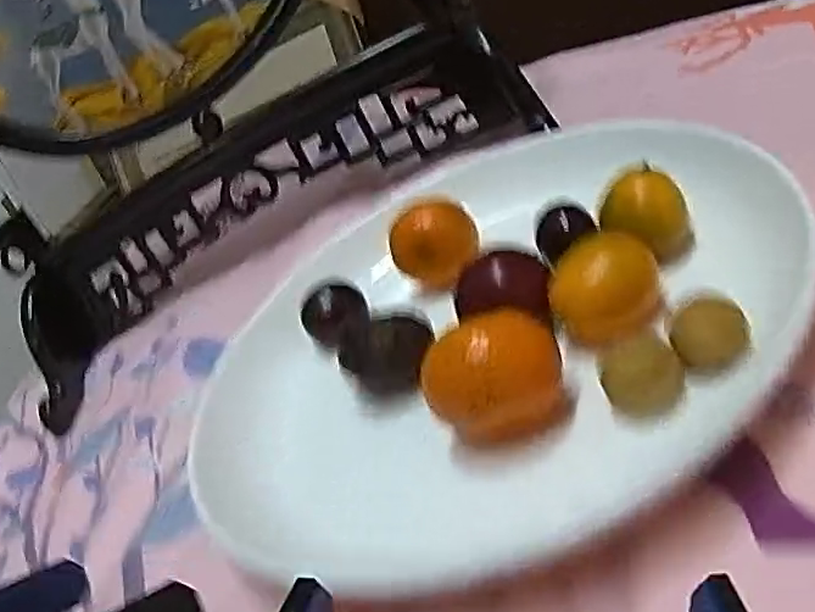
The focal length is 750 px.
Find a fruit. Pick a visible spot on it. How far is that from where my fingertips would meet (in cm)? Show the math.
Where the fingertips would meet: pixel (523, 609), depth ≈ 12.9 cm
Fruit: pixel (490, 379), depth ≈ 22.9 cm
Ahead = object depth - fingertip depth = 22.9 - 12.9 = 10.0 cm
Right of the fingertips ≈ -0.9 cm
Down from the fingertips ≈ -4.3 cm
Straight-line distance = √(ahead² + right² + down²) = √(10.0² + (-0.9)² + (-4.3)²) = 10.9 cm
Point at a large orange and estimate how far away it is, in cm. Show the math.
Pixel: (604, 290)
Edges: (553, 313), (655, 261)
Apparent size = √((655 - 553)² + (313 - 261)²) = 114 px
Real size ≈ 4.0 cm
Depth = focal length · real size / apparent size = 750 · 4.0 / 114 = 26.3 cm
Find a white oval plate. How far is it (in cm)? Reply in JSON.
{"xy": [341, 489], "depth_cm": 27.6}
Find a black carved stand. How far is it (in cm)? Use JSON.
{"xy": [436, 87], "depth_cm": 44.3}
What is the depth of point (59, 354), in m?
0.458
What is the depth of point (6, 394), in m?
1.164
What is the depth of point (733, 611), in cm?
10.6
